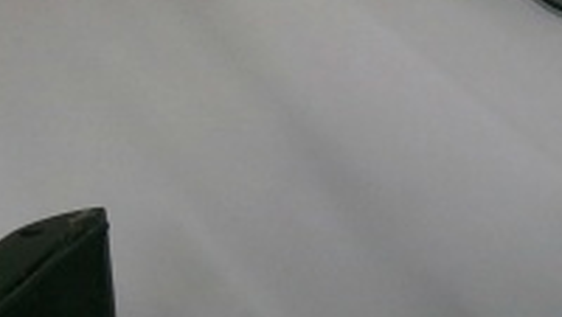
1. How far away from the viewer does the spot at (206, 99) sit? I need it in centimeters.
15.7cm
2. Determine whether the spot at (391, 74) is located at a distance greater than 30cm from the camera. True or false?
false
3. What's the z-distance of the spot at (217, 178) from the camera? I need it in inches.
5.6in
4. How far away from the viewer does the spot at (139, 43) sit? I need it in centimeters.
16.8cm
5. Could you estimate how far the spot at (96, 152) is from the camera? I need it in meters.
0.148m
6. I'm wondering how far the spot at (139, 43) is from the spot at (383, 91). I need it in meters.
0.066m
